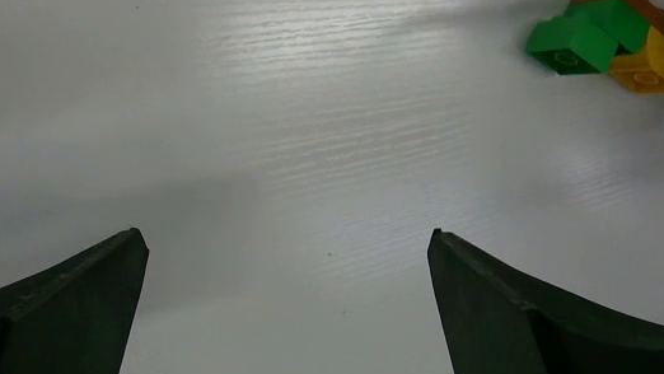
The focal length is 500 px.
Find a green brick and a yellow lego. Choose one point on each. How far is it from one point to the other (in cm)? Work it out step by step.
Green brick: pixel (570, 45), depth ≈ 26.3 cm
Yellow lego: pixel (660, 70), depth ≈ 27.8 cm
Offset in the image plane ≈ 6.0 cm
Depth offset = 27.8 - 26.3 = 1.5 cm
Total distance = √(offset in the image plane² + depth offset²) = √(6.0² + 1.5²) = 6.2 cm
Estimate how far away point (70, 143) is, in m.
0.23
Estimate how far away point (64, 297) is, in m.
0.10
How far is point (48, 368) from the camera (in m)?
0.10
